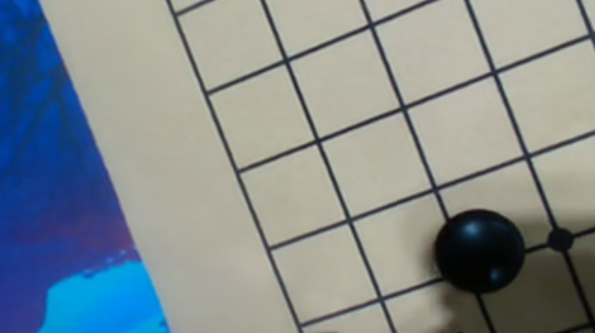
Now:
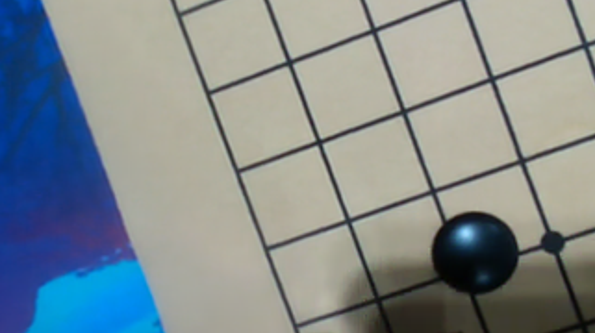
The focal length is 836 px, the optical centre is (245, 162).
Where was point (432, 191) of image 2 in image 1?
[435, 189]
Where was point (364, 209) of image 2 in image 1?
[365, 208]
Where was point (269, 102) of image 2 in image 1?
[267, 101]
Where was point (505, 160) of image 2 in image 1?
[509, 155]
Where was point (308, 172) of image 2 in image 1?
[308, 172]
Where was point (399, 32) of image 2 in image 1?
[397, 26]
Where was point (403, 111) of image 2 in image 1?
[403, 108]
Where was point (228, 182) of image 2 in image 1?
[229, 182]
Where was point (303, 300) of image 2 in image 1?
[306, 300]
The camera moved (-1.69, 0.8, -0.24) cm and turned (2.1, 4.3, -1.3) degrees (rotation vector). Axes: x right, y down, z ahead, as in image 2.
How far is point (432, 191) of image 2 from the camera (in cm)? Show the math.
Match in image 1: (435, 189)
Lens distortion: small
Corrected for the turn = (435, 189) rotated by (-2.1, -4.3, 1.3) degrees = (369, 223)
Disparity in x = 369 − 432 = -63 px
Pixels from centre = 369 − 245 = 124 px
Depth = (focal length × move right − pixels from centre × move ahead) ÷ disparity = (836 × (-1.69) − 124 × (-0.24)) ÷ (-63) = (-1412.84 − (-29.76)) ÷ (-63) = -1383.08 ÷ (-63) = 22.0 cm
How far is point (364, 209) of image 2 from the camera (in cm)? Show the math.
Match in image 1: (365, 208)
Lens distortion: small
Corrected for the turn = (365, 208) rotated by (-2.1, -4.3, 1.3) degrees = (300, 240)
Disparity in x = 300 − 364 = -64 px
Pixels from centre = 300 − 245 = 55 px
Depth = (focal length × move right − pixels from centre × move ahead) ÷ disparity = (836 × (-1.69) − 55 × (-0.24)) ÷ (-64) = (-1412.84 − (-13.2)) ÷ (-64) = -1399.64 ÷ (-64) = 21.9 cm
